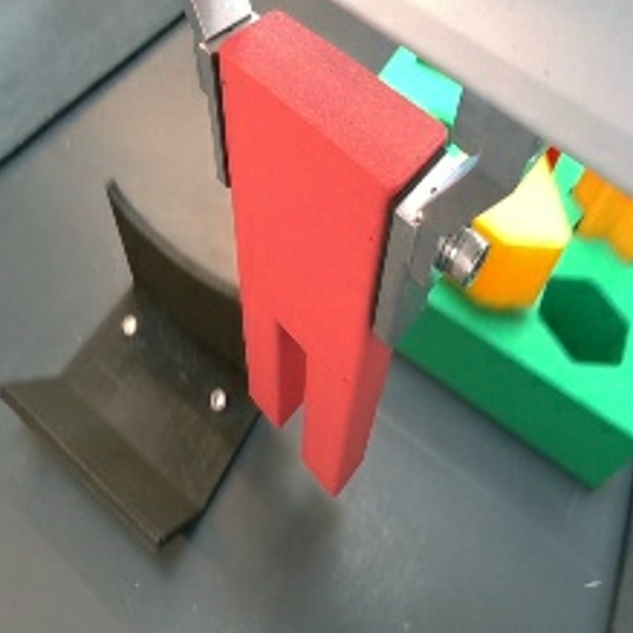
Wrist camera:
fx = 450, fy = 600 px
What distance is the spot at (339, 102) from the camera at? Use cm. 11.8 cm
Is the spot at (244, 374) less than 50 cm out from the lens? Yes
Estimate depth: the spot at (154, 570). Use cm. 24.1 cm
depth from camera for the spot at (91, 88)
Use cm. 42.3 cm
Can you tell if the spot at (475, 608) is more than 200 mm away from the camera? Yes
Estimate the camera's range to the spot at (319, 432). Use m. 0.203 m
